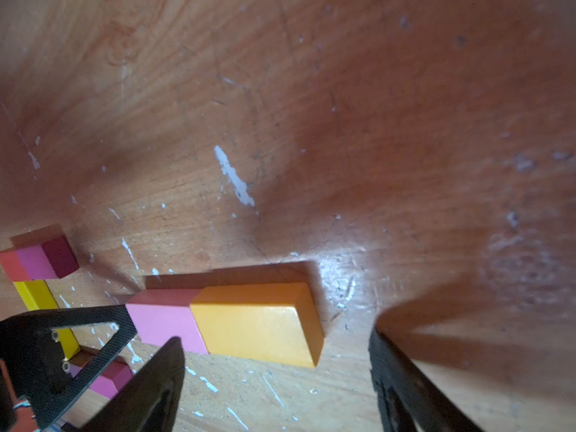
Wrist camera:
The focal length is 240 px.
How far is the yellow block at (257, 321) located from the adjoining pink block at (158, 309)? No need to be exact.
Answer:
Roughly 6 cm.
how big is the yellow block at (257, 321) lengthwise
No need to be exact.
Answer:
Maybe 6 cm.
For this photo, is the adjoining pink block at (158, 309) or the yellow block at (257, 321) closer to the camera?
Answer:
The yellow block, I think.
